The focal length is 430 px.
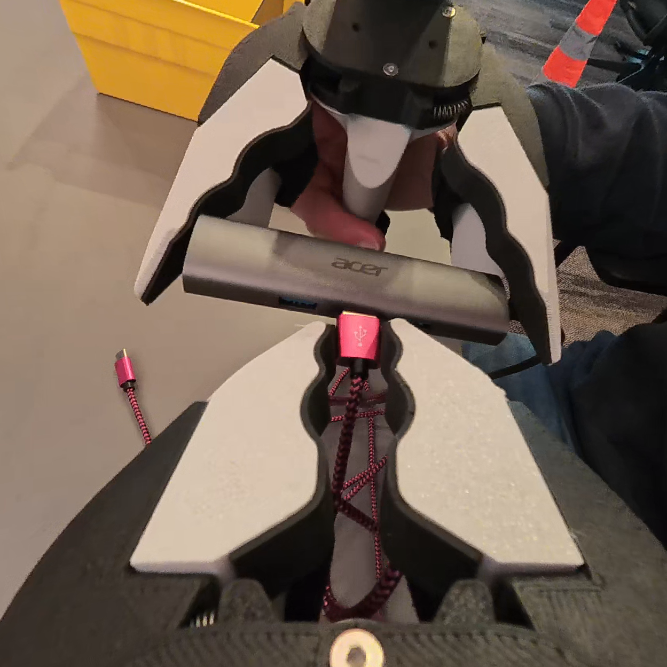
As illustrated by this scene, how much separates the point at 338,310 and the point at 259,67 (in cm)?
10.0

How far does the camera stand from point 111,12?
14.32 inches

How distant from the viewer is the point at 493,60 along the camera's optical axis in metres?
0.182

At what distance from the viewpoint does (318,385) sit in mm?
98

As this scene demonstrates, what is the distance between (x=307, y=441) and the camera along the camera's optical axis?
82mm

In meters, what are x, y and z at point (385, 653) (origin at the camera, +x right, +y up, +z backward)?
(0.006, -0.037, -0.047)

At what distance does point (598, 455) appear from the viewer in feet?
1.000

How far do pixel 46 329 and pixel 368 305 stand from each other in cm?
25.0

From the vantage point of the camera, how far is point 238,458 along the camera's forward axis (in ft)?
0.260

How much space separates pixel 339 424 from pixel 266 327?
0.092m

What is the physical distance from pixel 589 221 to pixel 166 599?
349 millimetres

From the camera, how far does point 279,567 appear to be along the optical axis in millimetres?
67

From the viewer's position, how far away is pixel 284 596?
22.8 cm

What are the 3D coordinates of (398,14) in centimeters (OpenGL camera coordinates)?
(2.7, 12.6, -17.9)

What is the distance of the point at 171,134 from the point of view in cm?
42.1

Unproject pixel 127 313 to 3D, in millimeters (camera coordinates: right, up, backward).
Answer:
(-142, 12, -312)
